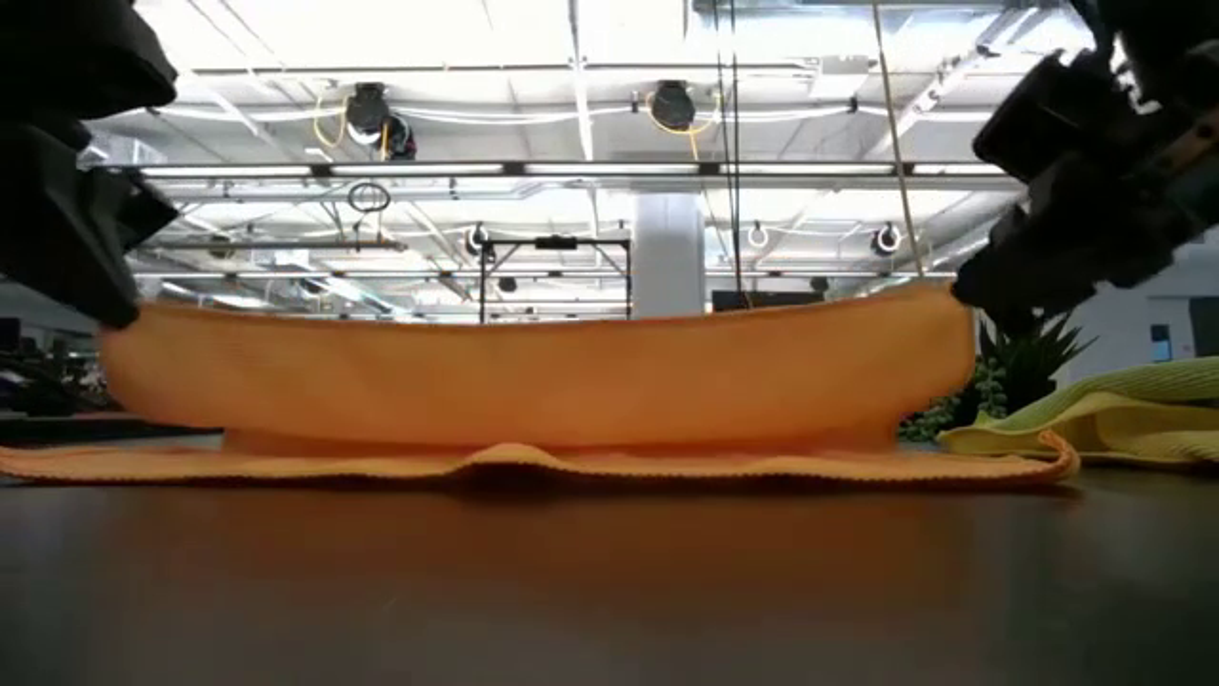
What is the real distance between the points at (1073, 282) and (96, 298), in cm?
42.6
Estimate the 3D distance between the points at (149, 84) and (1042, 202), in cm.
41.6
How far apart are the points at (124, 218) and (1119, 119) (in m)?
0.516
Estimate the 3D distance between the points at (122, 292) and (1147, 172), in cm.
43.8
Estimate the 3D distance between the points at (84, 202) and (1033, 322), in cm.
50.0
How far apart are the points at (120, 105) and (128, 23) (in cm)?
4.4
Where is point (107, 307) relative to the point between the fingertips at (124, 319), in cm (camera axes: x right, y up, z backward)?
-0.3, 0.4, 0.6
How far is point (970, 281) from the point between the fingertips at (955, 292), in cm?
0.8
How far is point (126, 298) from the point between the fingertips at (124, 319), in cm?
0.9
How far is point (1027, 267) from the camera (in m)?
0.287
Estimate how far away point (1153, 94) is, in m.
0.262
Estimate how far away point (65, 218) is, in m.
0.247
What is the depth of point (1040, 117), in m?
0.317
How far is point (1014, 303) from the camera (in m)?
0.304
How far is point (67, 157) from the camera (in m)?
0.255
